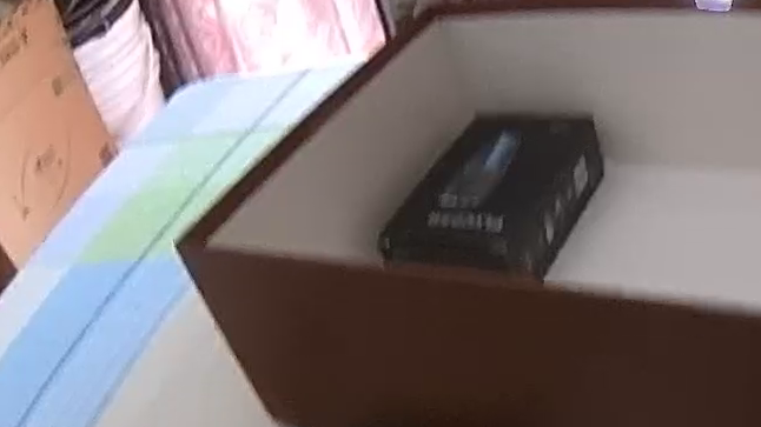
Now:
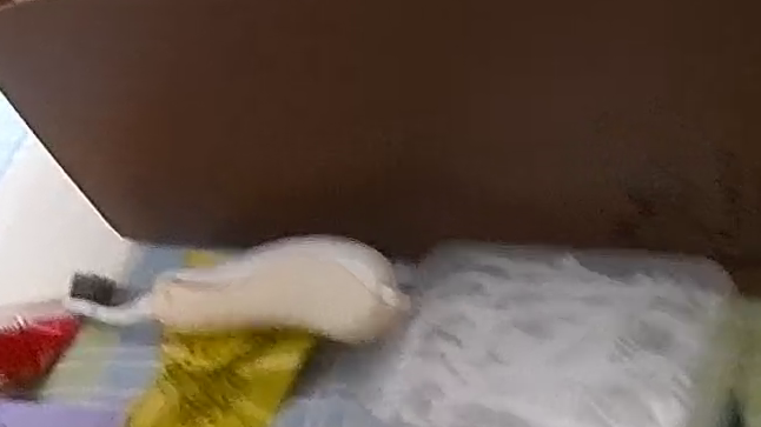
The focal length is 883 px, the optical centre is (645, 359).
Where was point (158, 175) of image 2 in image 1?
[324, 388]
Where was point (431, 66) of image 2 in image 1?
[552, 366]
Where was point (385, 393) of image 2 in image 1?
out of view
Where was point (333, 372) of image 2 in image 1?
out of view
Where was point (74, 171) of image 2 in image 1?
[250, 368]
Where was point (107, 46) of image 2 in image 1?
[314, 300]
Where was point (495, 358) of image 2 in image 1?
out of view
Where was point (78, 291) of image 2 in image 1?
out of view
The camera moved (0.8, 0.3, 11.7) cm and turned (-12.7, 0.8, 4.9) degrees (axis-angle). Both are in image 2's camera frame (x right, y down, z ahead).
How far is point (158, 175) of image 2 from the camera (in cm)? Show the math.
Same point in image 1: (324, 388)
Lens distortion: too large to triangulate
Estimated depth ≈ 25.1 cm
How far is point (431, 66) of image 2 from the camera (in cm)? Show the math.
Same point in image 1: (552, 366)
Lens distortion: too large to triangulate
Estimated depth ≈ 18.3 cm
